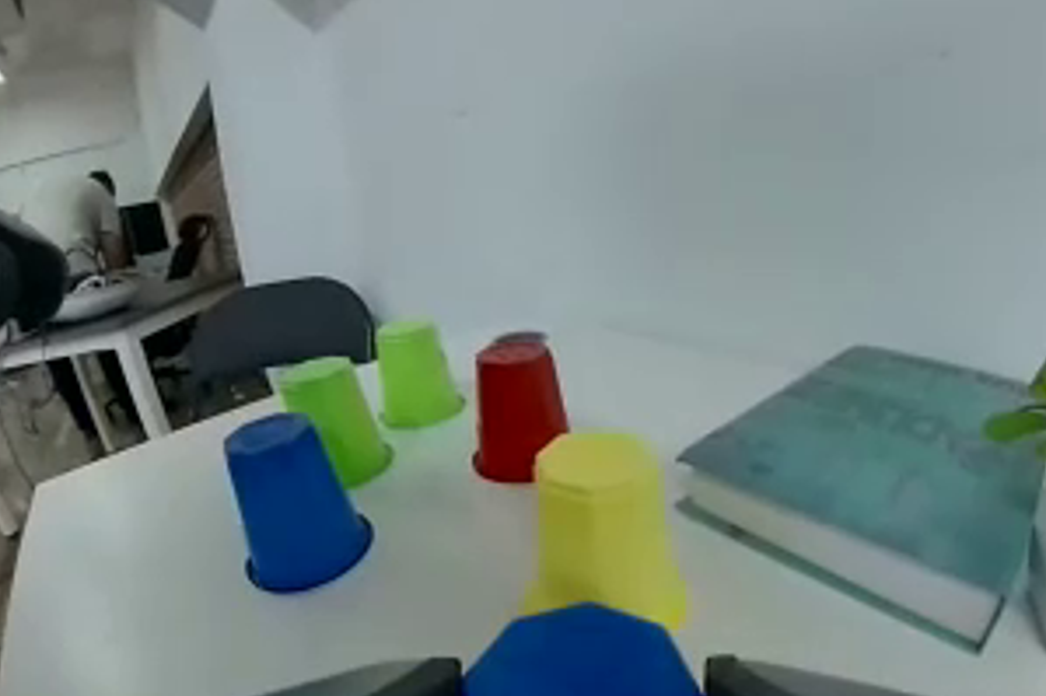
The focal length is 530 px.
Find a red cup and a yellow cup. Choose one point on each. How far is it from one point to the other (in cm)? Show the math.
Red cup: pixel (516, 379), depth: about 31.4 cm
Yellow cup: pixel (603, 515), depth: about 18.9 cm
Offset across the image: about 7.3 cm
Depth offset = 31.4 - 18.9 = 12.5 cm
Total distance = sqrt(offset across the image^2 + depth offset^2) = sqrt(7.3^2 + 12.5^2) = 14.5 cm
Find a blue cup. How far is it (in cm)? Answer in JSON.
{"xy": [306, 533], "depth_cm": 24.6}
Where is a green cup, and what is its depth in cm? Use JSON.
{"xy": [323, 389], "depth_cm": 31.9}
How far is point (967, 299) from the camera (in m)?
0.343
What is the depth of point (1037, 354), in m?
0.316
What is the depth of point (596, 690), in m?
0.094
